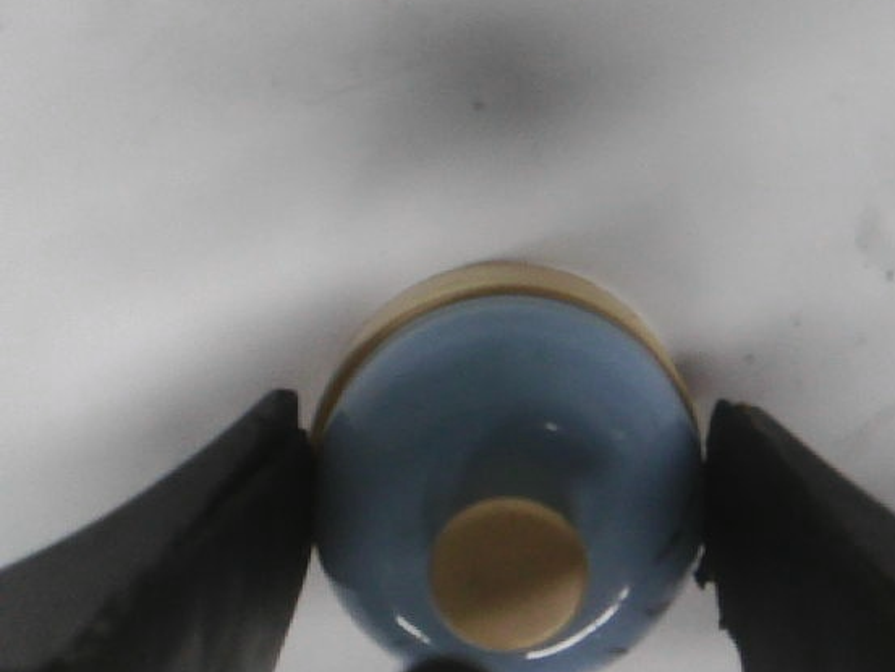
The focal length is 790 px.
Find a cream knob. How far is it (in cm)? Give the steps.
Pixel: (510, 574)
Endpoints: (429, 574), (586, 574)
Size in pixels = 586 − 429 = 157 px
True size ≈ 1.8 cm
Depth = focal length × true size ÷ size in pixels = 790 × 1.8 ÷ 157 = 9.1 cm
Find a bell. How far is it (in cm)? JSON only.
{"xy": [510, 483], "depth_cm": 9.8}
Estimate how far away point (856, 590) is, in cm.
7.8
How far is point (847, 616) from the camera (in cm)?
7.9
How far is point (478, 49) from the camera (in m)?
0.12
